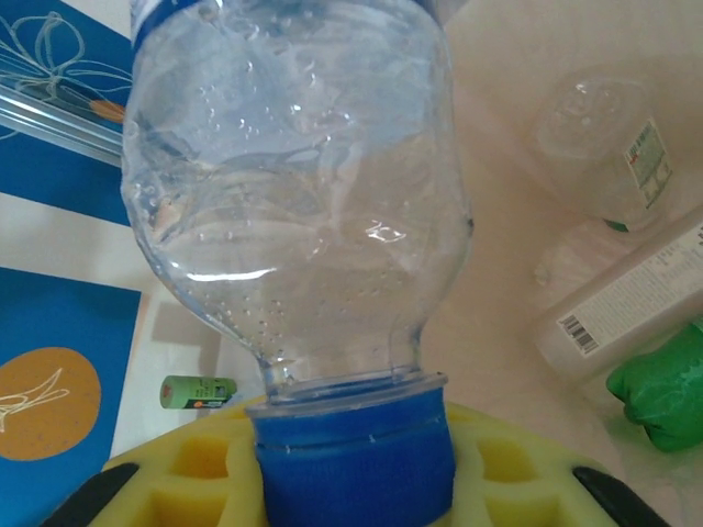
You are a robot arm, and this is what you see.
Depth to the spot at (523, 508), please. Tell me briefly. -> Looking through the camera, the spot at (523, 508) is about 5.9 centimeters away.
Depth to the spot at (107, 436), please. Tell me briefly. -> Looking through the camera, the spot at (107, 436) is about 69.4 centimeters away.
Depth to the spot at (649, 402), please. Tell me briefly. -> Looking through the camera, the spot at (649, 402) is about 29.4 centimeters away.
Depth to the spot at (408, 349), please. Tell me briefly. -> Looking through the camera, the spot at (408, 349) is about 7.2 centimeters away.
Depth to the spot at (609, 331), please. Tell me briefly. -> Looking through the camera, the spot at (609, 331) is about 30.5 centimeters away.
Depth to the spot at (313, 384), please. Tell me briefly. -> Looking through the camera, the spot at (313, 384) is about 6.7 centimeters away.
